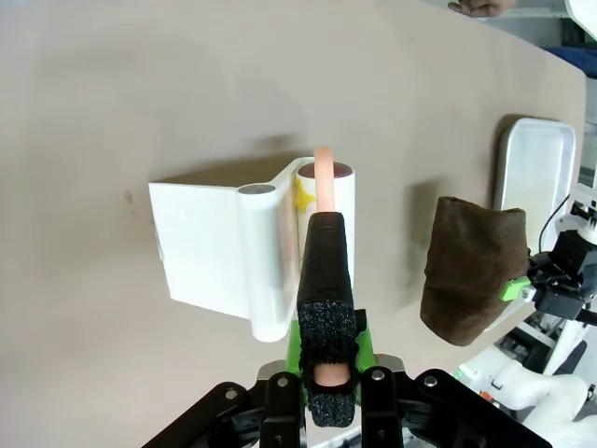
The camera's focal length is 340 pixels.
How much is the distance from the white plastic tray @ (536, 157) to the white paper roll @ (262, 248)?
20.5 inches

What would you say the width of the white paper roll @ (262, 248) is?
1.0 inches

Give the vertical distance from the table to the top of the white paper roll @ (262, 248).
3.5 inches

